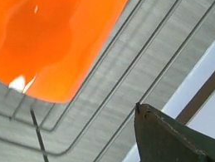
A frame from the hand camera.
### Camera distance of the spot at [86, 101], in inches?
Depth: 13.4 in.

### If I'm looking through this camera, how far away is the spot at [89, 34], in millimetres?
Roughly 183 mm from the viewpoint.

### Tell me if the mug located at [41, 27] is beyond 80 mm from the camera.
Yes.

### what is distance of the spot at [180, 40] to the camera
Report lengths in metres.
0.349 m or so.

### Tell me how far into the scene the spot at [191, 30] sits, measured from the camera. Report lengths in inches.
13.7 in, roughly.

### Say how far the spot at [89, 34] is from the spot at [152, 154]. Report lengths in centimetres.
Just about 8.2 cm.

